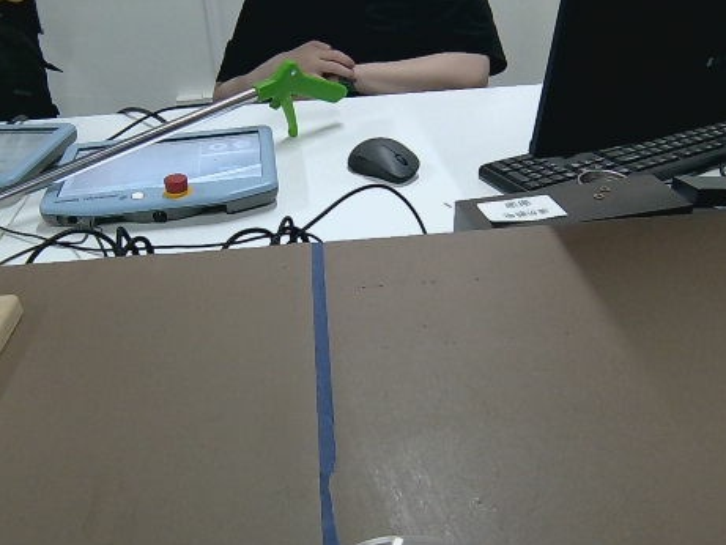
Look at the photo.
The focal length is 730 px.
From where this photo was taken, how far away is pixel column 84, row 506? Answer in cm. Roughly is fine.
Depth: 40 cm.
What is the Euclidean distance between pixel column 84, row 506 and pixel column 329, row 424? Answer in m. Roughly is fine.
They're about 0.15 m apart.
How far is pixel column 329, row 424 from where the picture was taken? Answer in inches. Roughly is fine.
The depth is 18 in.
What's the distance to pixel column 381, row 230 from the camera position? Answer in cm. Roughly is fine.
87 cm or so.
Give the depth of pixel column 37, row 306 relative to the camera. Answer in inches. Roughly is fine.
I'd estimate 22 in.
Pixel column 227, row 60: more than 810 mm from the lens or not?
Yes.
